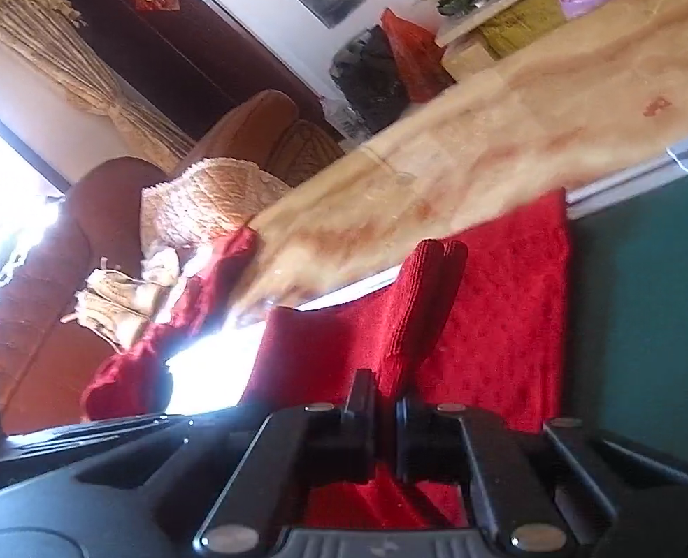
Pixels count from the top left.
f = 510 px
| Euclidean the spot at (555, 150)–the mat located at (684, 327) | 7.5 in |
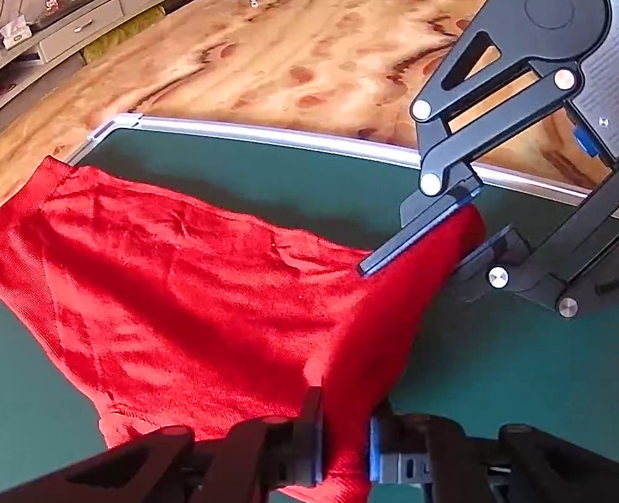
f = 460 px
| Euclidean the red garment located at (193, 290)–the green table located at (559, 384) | 7.9 in |
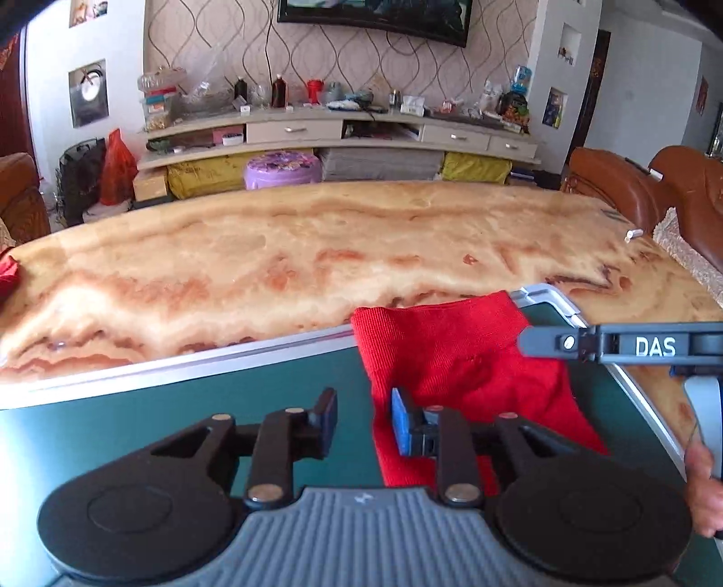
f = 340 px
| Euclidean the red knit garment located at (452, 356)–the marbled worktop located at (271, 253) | 7.9 in |
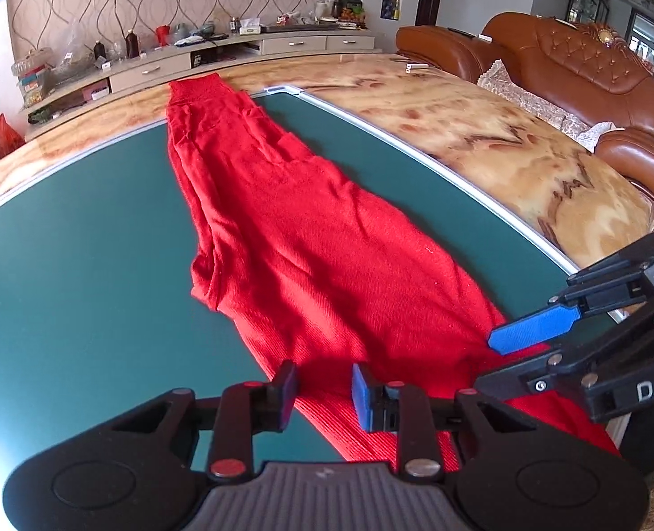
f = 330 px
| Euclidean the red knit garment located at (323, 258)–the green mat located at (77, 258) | 7.9 in |
